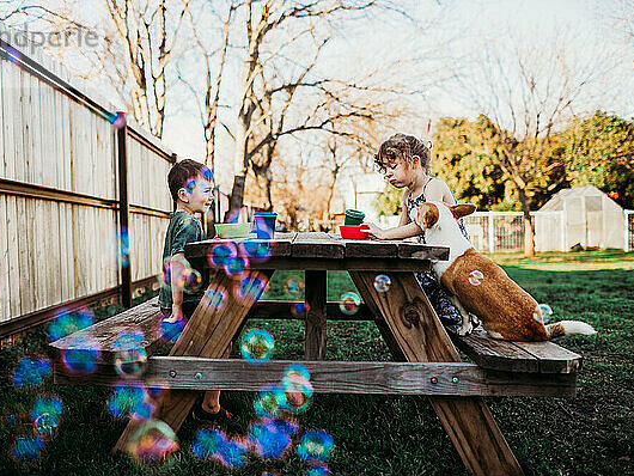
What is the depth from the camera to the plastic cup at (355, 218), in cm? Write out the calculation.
Edges: (344, 217), (364, 217)
Physical size across the line of sight ≈ 10.6 cm
Size in pixels = 364 - 344 = 20 px
Focal length ≈ 540 px
Depth = focal length × physical size / size in pixels = 540 × 10.6 / 20 = 286.2 cm
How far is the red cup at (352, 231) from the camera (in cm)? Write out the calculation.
Edges: (339, 232), (368, 232)
Physical size across the line of sight ≈ 14.9 cm
Size in pixels = 368 - 339 = 29 px
Depth = focal length × physical size / size in pixels = 540 × 14.9 / 29 = 277.4 cm
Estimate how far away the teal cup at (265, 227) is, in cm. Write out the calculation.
Edges: (264, 211), (264, 239)
Physical size across the line of sight ≈ 13.5 cm
Size in pixels = 239 - 211 = 28 px
Depth = focal length × physical size / size in pixels = 540 × 13.5 / 28 = 260.4 cm
